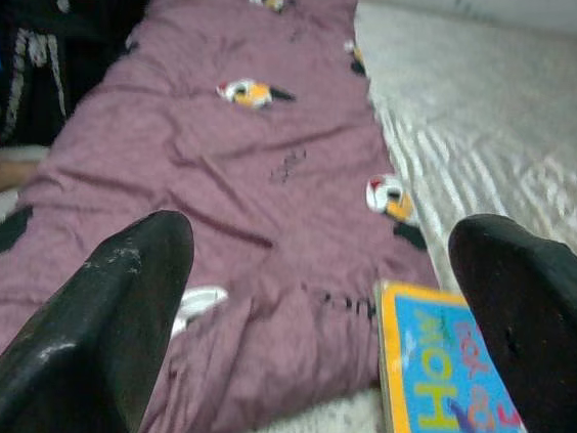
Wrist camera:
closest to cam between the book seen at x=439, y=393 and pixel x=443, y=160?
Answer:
book seen at x=439, y=393
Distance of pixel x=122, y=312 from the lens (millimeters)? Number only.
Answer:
64
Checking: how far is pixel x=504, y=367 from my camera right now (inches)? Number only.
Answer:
3.1
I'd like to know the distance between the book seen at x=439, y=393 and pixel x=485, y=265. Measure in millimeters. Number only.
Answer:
341
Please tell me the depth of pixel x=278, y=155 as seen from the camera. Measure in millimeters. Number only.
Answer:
610
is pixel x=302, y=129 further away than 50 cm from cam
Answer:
Yes
